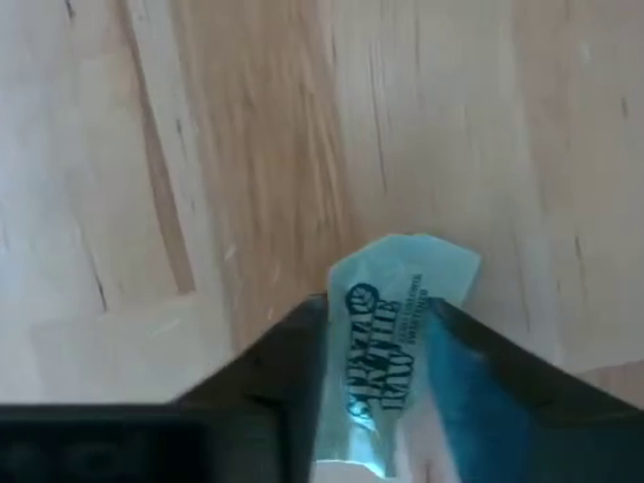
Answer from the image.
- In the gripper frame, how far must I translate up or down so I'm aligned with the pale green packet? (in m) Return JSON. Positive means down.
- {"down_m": -0.016}
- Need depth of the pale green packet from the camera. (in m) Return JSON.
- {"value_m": 0.100}
